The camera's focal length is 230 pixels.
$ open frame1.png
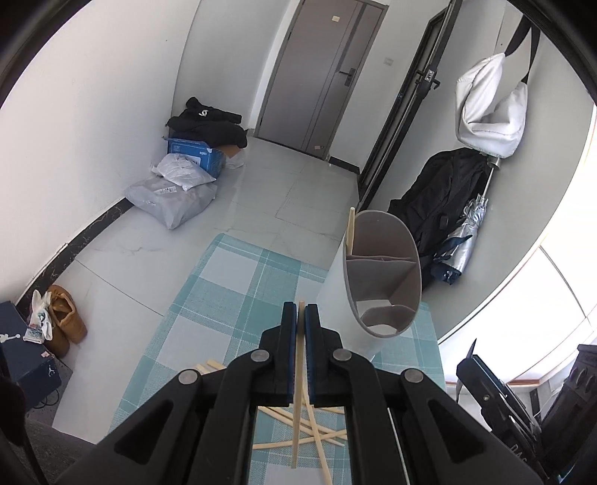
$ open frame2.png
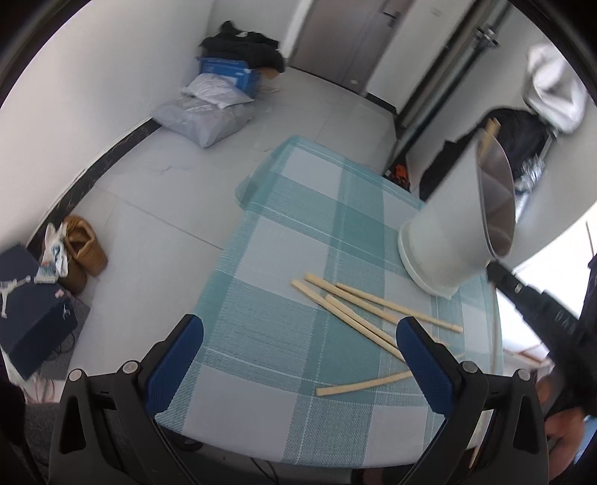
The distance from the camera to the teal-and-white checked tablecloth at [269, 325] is 7.0 inches.
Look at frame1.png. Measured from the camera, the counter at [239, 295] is 12.7 inches away.
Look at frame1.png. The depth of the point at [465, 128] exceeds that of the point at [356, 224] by 4.0 inches.
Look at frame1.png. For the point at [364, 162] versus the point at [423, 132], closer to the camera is the point at [423, 132].
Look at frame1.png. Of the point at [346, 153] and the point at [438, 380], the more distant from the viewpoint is the point at [346, 153].
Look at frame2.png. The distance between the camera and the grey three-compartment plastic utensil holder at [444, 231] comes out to 7.8 inches.
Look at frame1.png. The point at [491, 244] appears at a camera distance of 15.2 inches.
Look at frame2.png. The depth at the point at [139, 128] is 27.9 inches.
